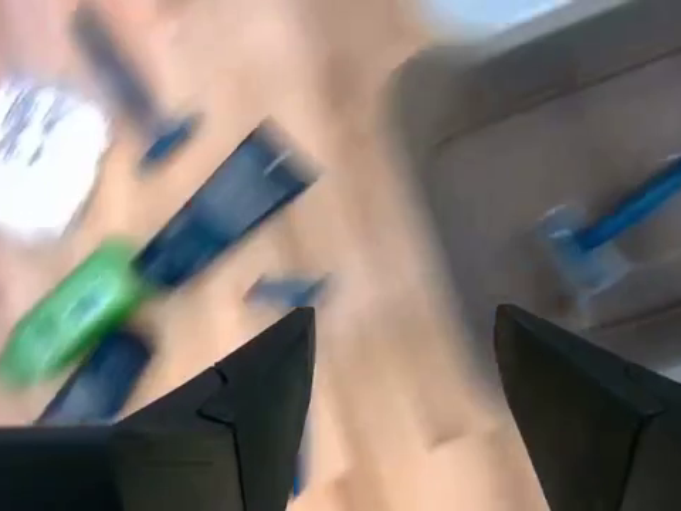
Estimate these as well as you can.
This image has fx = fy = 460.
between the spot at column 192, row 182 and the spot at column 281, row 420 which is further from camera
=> spot at column 192, row 182
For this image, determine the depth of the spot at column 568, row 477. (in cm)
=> 8.1
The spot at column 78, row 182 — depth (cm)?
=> 27.2
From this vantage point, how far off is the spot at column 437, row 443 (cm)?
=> 23.1
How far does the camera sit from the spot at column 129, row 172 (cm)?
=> 28.3
